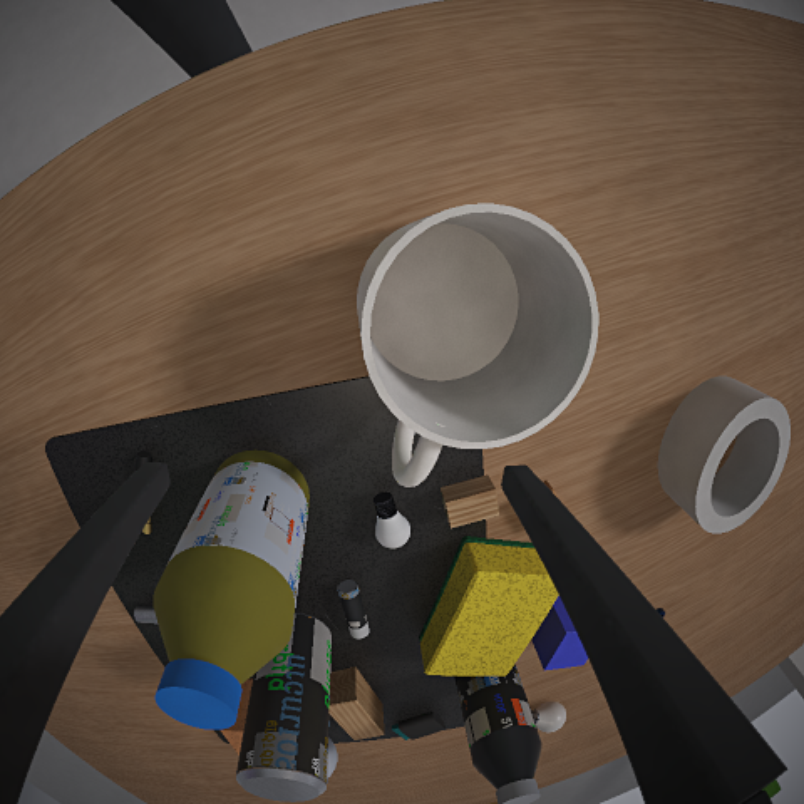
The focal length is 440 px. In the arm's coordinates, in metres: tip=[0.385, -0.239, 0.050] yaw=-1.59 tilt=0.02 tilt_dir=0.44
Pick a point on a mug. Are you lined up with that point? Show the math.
Mug: at (474, 330)
Where the gripper would land: (341, 362)
Gap right in the picture ≈ 0.072 m
Gap up in the picture ≈ 0.021 m
Picture right, in the arm's axes = (cos(yaw), sin(yaw)) = (cos(-1.59), sin(-1.59)) = (-0.019, -1.000)
Picture up, in the arm's axes = (-sin(yaw), cos(yaw)) = (1.000, -0.019)
Move = gap right × picture right + gap up × picture up = 0.072 × (-0.019, -1.000) + 0.021 × (1.000, -0.019) = (0.020, -0.072) m
Goal = tip + move = (0.385, -0.239) + (0.020, -0.072) = (0.405, -0.311) m
Distance to move = √(0.020² + (-0.072)²) = 0.075 m
Lined up (within 0.02 m)? 0.075 ≥ 0.02, so no
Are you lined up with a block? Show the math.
Block: at (469, 501)
Where the gripper would land: (341, 362)
Gap right in the picture ≈ 0.075 m
Gap up in the picture ≈ -0.077 m
Picture right, in the arm's axes = (cos(yaw), sin(yaw)) = (cos(-1.59), sin(-1.59)) = (-0.019, -1.000)
Picture up, in the arm's axes = (-sin(yaw), cos(yaw)) = (1.000, -0.019)
Move = gap right × picture right + gap up × picture up = 0.075 × (-0.019, -1.000) + (-0.077) × (1.000, -0.019) = (-0.078, -0.074) m
Goal = tip + move = (0.385, -0.239) + (-0.078, -0.074) = (0.307, -0.313) m
Distance to move = √((-0.078)² + (-0.074)²) = 0.108 m
Lined up (within 0.02 m)? 0.108 ≥ 0.02, so no
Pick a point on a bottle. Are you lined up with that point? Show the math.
Bottle: at (231, 587)
Where the gripper would land: (341, 362)
Gap right in the picture ≈ -0.039 m
Gap up in the picture ≈ -0.057 m
Picture right, in the arm's axes = (cos(yaw), sin(yaw)) = (cos(-1.59), sin(-1.59)) = (-0.019, -1.000)
Picture up, in the arm's axes = (-sin(yaw), cos(yaw)) = (1.000, -0.019)
Move = gap right × picture right + gap up × picture up = -0.039 × (-0.019, -1.000) + (-0.057) × (1.000, -0.019) = (-0.056, 0.040) m
Goal = tip + move = (0.385, -0.239) + (-0.056, 0.040) = (0.329, -0.199) m
Distance to move = √((-0.056)² + 0.040²) = 0.069 m
Lined up (within 0.02 m)? 0.069 ≥ 0.02, so no
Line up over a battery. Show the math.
Battery: at (354, 608)
Where the gripper would land: (341, 362)
Gap right in the picture ≈ 0.010 m
Gap up in the picture ≈ -0.168 m
Picture right, in the arm's axes = (cos(yaw), sin(yaw)) = (cos(-1.59), sin(-1.59)) = (-0.019, -1.000)
Picture up, in the arm's axes = (-sin(yaw), cos(yaw)) = (1.000, -0.019)
Move = gap right × picture right + gap up × picture up = 0.010 × (-0.019, -1.000) + (-0.168) × (1.000, -0.019) = (-0.168, -0.007) m
Goal = tip + move = (0.385, -0.239) + (-0.168, -0.007) = (0.217, -0.246) m
Distance to move = √((-0.168)² + (-0.007)²) = 0.168 m
Lined up to begin with (within 0.02 m)? 0.168 ≥ 0.02, so no
